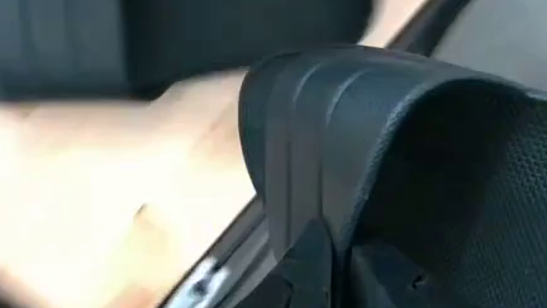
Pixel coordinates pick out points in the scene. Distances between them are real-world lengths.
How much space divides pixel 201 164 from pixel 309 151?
159mm

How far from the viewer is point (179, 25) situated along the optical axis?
22.4 cm

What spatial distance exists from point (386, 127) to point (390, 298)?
0.038 m

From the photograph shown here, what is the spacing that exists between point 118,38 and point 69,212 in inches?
5.18

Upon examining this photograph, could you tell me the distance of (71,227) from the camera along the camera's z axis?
27.1cm

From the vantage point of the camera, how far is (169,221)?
0.886 feet

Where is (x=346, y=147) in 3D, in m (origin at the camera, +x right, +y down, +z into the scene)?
(0.018, -0.001, 0.098)

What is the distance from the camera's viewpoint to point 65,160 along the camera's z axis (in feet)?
0.870

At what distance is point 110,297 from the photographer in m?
0.274

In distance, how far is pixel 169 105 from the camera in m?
0.260

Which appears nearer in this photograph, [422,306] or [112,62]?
[422,306]

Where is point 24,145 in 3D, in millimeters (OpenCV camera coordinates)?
(-152, -5, 264)

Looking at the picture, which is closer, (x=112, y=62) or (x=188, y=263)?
(x=112, y=62)

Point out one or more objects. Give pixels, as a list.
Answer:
- black slide [505,180]

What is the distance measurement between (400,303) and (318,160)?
0.178 ft

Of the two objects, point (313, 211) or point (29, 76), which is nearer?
point (313, 211)

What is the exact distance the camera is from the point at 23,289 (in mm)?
275

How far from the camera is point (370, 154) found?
0.287 ft
